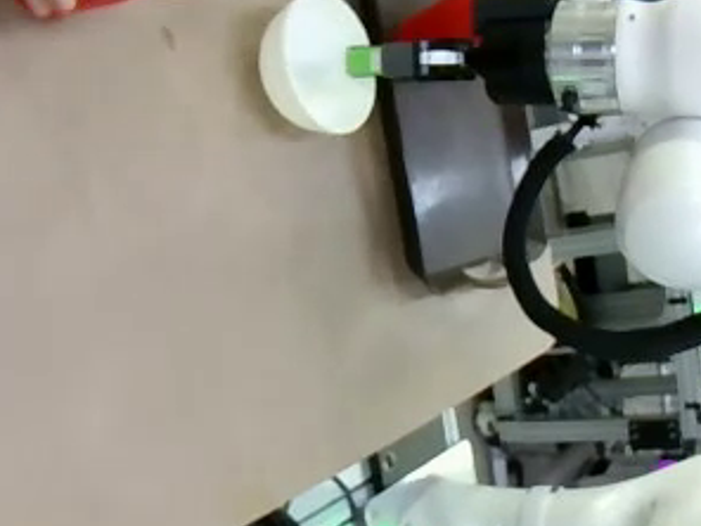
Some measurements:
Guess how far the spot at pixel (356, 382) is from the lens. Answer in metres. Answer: Somewhere near 0.722 m.
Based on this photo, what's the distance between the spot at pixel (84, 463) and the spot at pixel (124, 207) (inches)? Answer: ~6.5 in
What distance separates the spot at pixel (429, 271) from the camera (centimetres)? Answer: 82.6 cm, roughly.
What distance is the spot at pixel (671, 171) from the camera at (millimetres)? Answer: About 547 mm from the camera.
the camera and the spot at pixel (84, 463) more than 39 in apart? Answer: no
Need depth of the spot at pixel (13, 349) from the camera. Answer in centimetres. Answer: Looks like 47.1 cm.
